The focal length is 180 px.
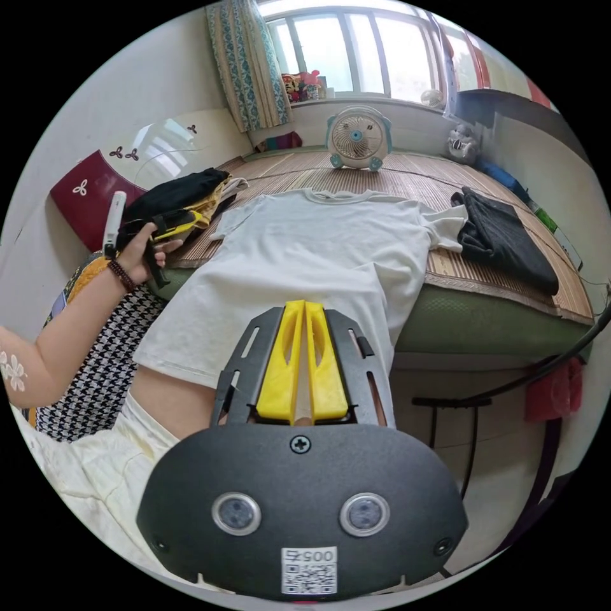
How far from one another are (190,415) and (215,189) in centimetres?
64.9

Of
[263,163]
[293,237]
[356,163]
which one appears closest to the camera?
[293,237]

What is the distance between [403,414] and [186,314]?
2.436ft

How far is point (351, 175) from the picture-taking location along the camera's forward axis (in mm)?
604

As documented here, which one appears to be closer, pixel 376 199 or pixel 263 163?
pixel 376 199

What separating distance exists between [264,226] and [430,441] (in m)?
0.922

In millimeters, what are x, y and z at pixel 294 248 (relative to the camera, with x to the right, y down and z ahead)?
(-30, -128, 374)

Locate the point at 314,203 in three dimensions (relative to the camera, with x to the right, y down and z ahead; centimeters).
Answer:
(2.0, -30.2, 47.2)

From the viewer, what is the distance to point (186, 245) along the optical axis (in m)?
0.490

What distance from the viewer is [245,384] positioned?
67 mm

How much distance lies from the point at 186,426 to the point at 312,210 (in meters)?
0.538

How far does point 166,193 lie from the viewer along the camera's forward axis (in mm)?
395

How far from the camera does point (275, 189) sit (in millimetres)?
592

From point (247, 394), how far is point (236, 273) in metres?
0.211

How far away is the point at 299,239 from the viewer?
389 mm

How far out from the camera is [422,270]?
271 millimetres

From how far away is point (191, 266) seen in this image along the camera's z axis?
41.6 centimetres

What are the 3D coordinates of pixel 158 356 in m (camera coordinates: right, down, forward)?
(-0.210, 0.068, 0.192)

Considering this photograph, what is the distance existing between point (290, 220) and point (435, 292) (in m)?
0.380

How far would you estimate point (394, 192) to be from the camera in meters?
0.476

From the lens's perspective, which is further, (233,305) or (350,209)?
(350,209)

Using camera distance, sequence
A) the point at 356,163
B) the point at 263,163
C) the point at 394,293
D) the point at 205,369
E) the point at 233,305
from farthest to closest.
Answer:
the point at 263,163 → the point at 356,163 → the point at 394,293 → the point at 233,305 → the point at 205,369

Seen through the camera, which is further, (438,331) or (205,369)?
(438,331)
